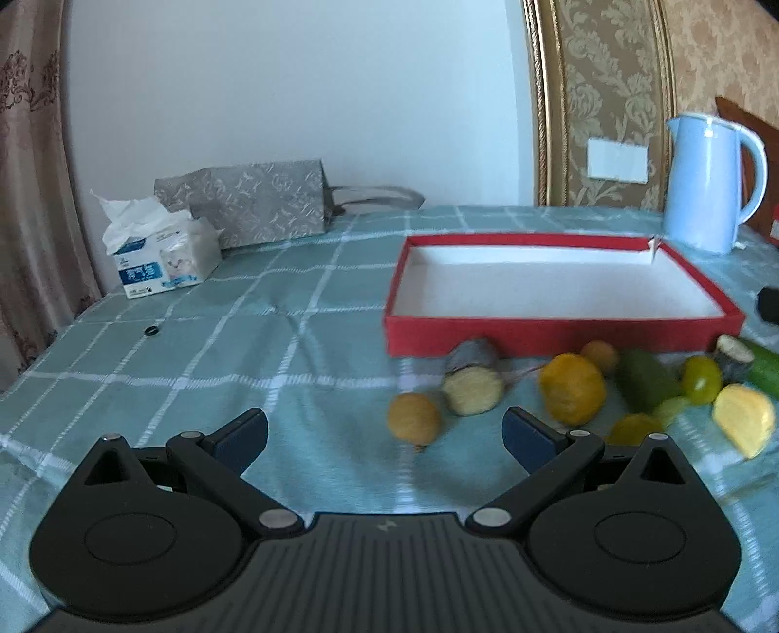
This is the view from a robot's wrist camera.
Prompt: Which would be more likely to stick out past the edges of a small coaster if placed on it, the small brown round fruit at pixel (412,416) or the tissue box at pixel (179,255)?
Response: The tissue box

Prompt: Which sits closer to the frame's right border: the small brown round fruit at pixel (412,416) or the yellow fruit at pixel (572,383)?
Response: The yellow fruit

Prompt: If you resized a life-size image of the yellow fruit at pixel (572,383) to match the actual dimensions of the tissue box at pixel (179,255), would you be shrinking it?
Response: No

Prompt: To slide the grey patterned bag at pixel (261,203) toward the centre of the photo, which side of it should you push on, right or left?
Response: Left

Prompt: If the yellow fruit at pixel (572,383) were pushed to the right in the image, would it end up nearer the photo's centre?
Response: No

